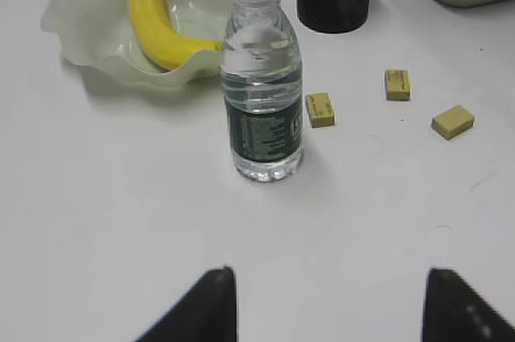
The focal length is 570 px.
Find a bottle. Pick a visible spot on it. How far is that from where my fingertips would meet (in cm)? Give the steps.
Where the fingertips would meet: at (329, 325), depth ≈ 12.0 cm
Bottle: at (261, 84), depth ≈ 38.0 cm
Ahead = object depth − fingertip depth = 38.0 − 12.0 = 26.0 cm
Right of the fingertips ≈ -3.9 cm
Down from the fingertips ≈ -8.3 cm
Distance = √(ahead² + right² + down²) = √(26.0² + (-3.9)² + (-8.3)²) = 27.6 cm
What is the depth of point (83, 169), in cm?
46.5
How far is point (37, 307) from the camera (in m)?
0.379
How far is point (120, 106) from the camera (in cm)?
51.6
